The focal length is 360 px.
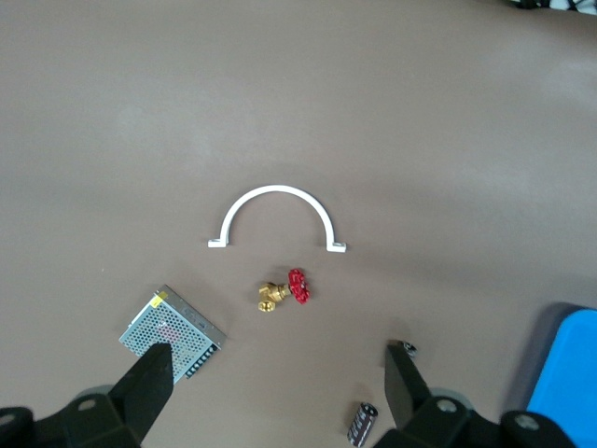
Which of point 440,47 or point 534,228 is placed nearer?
point 440,47

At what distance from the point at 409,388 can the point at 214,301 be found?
0.484 metres

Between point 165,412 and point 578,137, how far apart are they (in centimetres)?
76.1

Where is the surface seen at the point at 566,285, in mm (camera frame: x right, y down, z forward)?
(398, 86, 538)

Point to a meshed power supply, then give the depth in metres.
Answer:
(173,330), 0.537 metres

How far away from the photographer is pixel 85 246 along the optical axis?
1.823 feet

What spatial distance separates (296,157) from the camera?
20.44 inches

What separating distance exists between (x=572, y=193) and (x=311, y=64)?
41.5 centimetres

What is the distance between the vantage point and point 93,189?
1.769 ft

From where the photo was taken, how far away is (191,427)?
23.84 inches

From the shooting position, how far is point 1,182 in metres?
0.542

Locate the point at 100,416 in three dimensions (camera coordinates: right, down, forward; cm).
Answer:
(-5.6, 5.2, 9.9)

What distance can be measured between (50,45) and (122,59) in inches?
4.05

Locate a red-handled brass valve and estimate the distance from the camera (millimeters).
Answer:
[284,292], 527 millimeters

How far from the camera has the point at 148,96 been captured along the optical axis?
51.2cm

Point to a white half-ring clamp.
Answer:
[277, 189]

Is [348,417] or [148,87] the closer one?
[148,87]

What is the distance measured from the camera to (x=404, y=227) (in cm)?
53.2

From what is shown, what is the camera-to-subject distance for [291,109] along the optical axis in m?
0.508

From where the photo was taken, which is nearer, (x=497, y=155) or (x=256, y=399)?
(x=497, y=155)
